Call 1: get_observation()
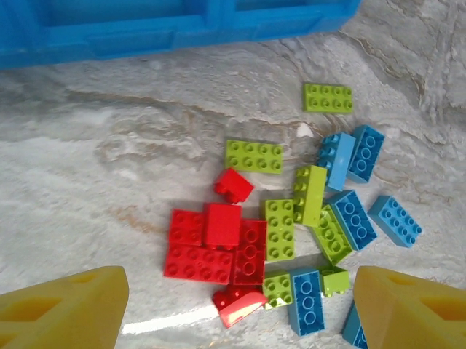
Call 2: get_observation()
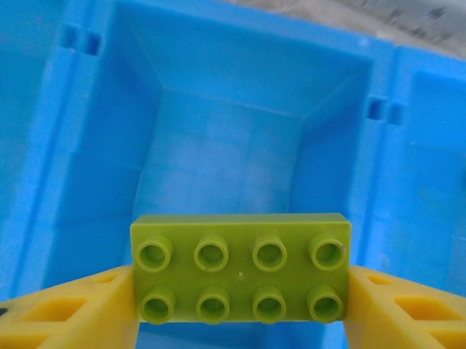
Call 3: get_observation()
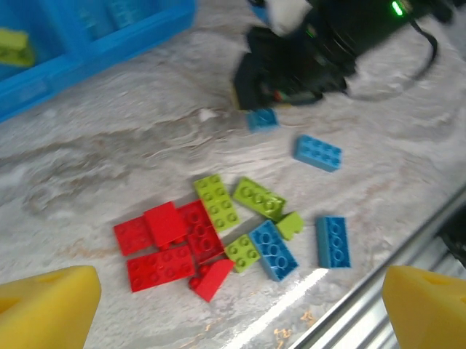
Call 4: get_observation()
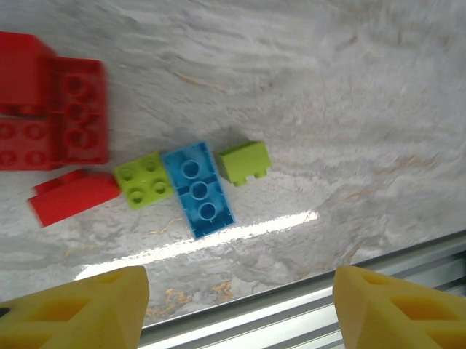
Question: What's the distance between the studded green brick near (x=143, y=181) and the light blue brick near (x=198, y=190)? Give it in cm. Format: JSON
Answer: {"answer_cm": 3.7}

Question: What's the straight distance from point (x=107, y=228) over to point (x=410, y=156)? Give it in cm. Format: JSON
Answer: {"answer_cm": 27.1}

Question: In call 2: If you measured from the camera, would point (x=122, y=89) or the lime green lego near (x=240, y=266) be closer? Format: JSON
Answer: {"answer": "lime green lego near (x=240, y=266)"}

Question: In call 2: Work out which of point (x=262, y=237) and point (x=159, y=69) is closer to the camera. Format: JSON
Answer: {"answer": "point (x=262, y=237)"}

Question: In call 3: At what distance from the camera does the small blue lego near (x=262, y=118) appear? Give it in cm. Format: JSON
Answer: {"answer_cm": 36.1}

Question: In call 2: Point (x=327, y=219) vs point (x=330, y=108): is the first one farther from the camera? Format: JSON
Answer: {"answer": false}

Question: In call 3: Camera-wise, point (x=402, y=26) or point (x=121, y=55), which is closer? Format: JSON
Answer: {"answer": "point (x=402, y=26)"}

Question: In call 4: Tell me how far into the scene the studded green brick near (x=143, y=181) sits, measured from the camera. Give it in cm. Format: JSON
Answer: {"answer_cm": 19.0}

